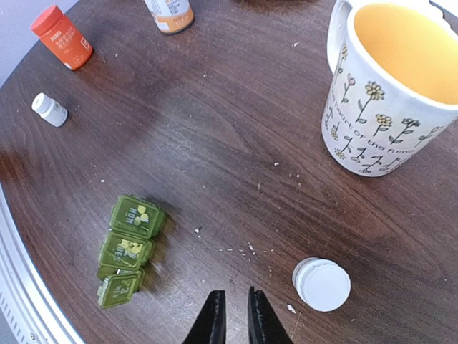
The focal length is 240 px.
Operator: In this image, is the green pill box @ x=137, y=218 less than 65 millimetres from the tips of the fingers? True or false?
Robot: False.
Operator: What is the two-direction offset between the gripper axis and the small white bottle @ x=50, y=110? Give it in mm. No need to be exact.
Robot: I'd say 243 millimetres to the left and 58 millimetres up.
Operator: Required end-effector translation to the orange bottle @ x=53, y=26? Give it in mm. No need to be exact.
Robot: Roughly 254 millimetres to the left, 177 millimetres up and 231 millimetres forward.
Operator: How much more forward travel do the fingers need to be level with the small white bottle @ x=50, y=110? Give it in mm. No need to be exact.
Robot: 199 millimetres forward.
